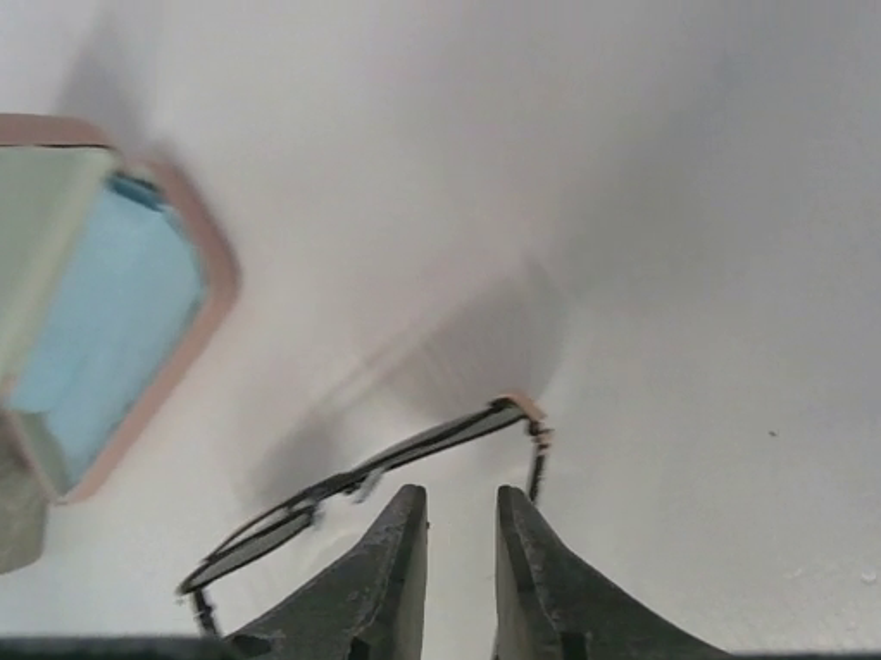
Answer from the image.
1. fingertips to the lid under 10 centimeters?
no
2. How far forward is the light blue cloth at pixel column 130, row 293, measured from the fingertips along where the gripper points, in centimeters? Just the number.
14.6
3. For the next grasp on the light blue cloth at pixel column 130, row 293, shift left or shift right?
left
